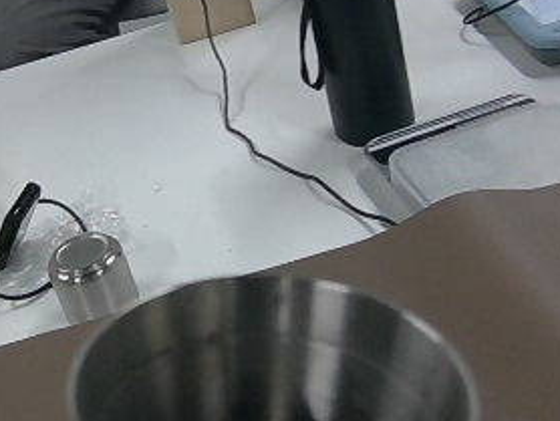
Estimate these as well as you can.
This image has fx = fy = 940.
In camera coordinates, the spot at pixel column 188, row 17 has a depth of 106 cm.
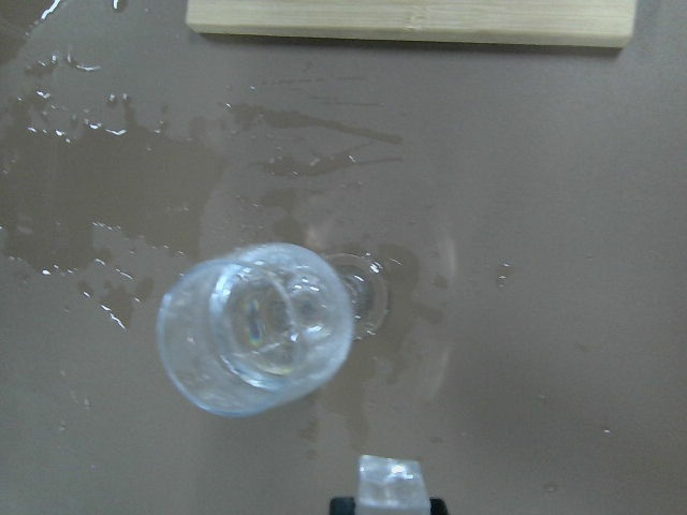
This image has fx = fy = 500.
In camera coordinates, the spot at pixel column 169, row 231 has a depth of 42 cm.
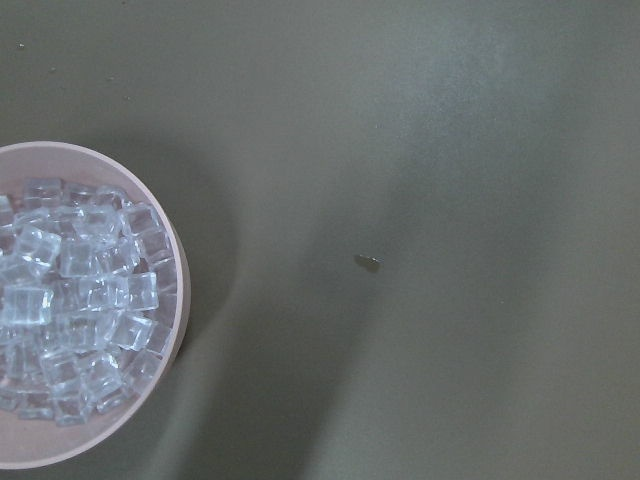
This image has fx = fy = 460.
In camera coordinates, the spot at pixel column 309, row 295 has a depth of 37 cm.
